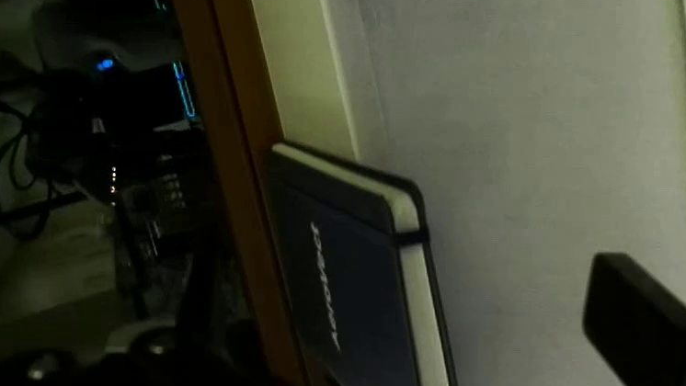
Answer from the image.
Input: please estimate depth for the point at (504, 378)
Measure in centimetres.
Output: 36.4 cm.
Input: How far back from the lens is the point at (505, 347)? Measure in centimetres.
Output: 36.2 cm.
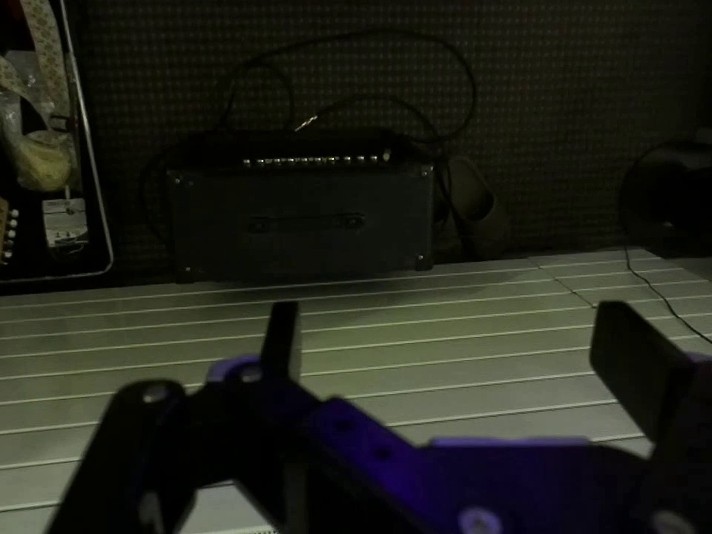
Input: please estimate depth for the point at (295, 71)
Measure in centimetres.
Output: 122.4 cm.
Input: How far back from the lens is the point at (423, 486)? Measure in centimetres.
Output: 7.7 cm.
